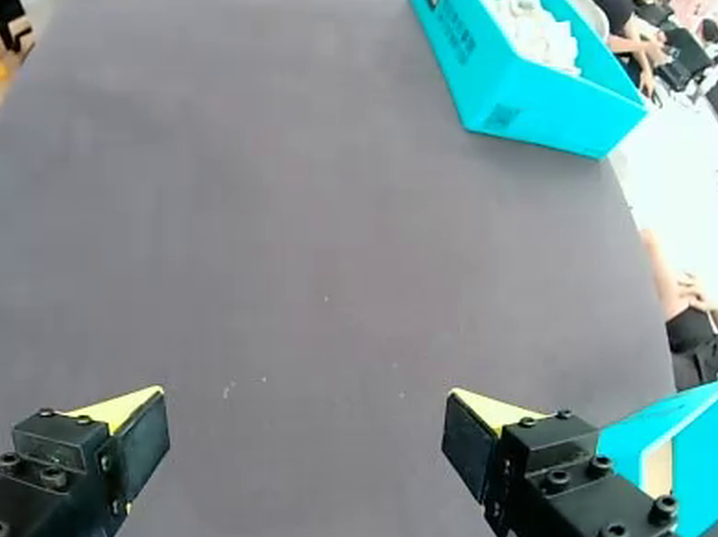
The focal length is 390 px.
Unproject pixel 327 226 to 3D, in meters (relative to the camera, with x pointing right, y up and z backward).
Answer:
(-0.030, 0.042, -0.379)

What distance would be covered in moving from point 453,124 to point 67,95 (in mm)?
513

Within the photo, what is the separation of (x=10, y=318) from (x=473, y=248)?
484 millimetres

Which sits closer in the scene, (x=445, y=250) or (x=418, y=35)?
(x=445, y=250)

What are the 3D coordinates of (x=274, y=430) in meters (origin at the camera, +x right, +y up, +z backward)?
(-0.067, -0.135, -0.295)

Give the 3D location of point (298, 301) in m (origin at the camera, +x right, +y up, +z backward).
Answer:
(-0.054, -0.030, -0.342)

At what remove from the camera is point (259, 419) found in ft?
0.968

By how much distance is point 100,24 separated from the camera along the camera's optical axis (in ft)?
1.350

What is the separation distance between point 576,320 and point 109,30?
762mm

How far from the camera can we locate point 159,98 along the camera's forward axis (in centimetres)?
38.5

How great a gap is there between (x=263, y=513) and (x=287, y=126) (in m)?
0.393

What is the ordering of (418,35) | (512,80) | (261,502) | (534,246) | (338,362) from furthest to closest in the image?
(418,35)
(534,246)
(512,80)
(338,362)
(261,502)

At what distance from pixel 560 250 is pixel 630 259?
0.174m

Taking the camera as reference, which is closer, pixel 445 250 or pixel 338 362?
pixel 338 362

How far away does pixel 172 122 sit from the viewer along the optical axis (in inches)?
14.85

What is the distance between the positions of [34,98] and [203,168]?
287 millimetres

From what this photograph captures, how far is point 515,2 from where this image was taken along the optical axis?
21.84 inches

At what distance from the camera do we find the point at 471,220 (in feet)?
1.419

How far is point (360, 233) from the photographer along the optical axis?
386 millimetres

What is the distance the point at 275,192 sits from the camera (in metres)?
0.377

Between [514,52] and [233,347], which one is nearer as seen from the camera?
[233,347]

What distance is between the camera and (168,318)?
30.4 cm

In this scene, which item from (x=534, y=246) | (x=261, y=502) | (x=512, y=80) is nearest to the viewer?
(x=261, y=502)
